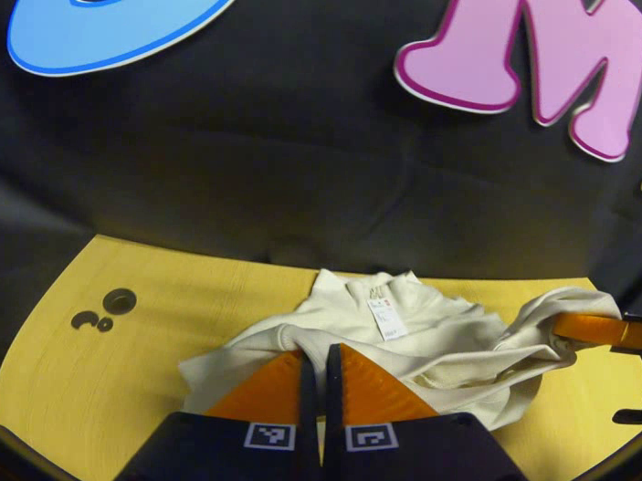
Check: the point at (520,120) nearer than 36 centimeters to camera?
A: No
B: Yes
B: Yes
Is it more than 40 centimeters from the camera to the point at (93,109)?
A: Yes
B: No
B: No
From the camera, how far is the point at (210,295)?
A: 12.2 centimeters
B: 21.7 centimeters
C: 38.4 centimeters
C: 38.4 centimeters
